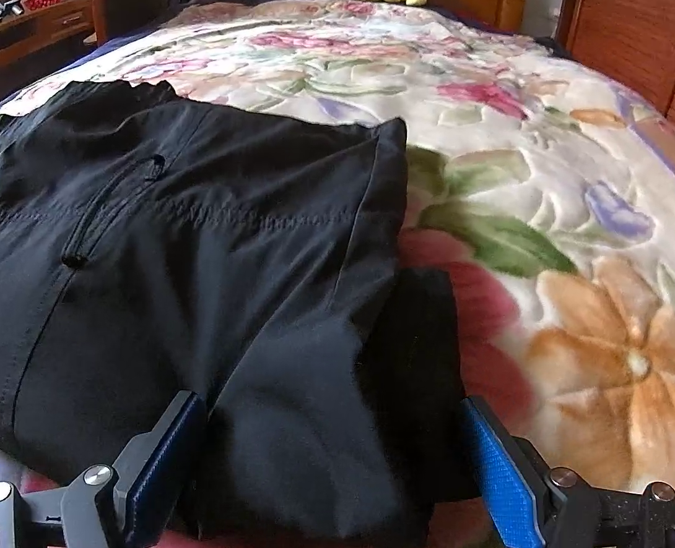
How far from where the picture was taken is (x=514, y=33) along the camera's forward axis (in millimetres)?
1103

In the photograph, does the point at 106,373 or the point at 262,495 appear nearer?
the point at 262,495

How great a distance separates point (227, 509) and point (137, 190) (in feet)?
0.51

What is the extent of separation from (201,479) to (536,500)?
0.303ft

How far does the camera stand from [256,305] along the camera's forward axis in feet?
0.45

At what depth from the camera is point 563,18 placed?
3.241 ft

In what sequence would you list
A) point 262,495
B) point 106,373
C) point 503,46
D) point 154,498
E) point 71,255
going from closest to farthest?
point 154,498 < point 262,495 < point 106,373 < point 71,255 < point 503,46

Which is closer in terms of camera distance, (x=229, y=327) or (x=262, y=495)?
(x=262, y=495)

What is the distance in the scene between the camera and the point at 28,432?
3.85 inches

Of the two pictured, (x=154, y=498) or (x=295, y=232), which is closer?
(x=154, y=498)

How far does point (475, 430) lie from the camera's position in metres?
0.10

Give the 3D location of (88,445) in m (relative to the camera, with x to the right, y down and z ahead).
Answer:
(-0.087, 0.059, 0.103)

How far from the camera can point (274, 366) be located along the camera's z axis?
11.5cm

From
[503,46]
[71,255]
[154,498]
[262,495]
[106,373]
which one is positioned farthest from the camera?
[503,46]

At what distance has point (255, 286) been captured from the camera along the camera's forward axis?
0.470 ft

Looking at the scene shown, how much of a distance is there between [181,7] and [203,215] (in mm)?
1630

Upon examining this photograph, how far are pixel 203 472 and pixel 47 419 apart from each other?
0.07m

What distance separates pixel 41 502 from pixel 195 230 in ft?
0.42

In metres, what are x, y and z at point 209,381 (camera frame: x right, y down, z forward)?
(-0.045, 0.038, 0.126)

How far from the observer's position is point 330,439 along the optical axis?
10.1cm

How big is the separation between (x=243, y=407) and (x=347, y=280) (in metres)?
0.06

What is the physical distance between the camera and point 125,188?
0.18 metres

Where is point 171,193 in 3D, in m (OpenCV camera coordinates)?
(-0.082, -0.041, 0.174)
